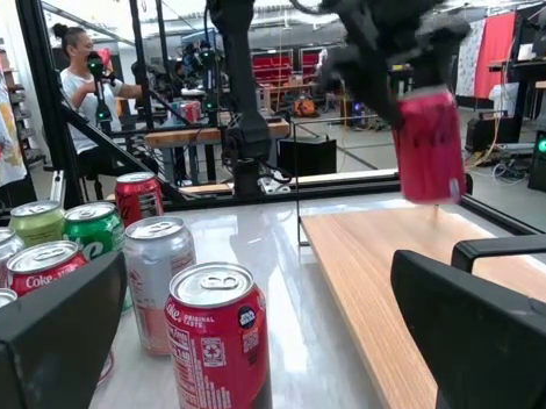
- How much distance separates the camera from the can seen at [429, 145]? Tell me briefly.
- 40.4 centimeters, roughly.
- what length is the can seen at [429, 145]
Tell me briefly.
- About 12.9 centimeters.
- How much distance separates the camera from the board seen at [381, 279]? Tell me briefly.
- 36.8 centimeters, roughly.
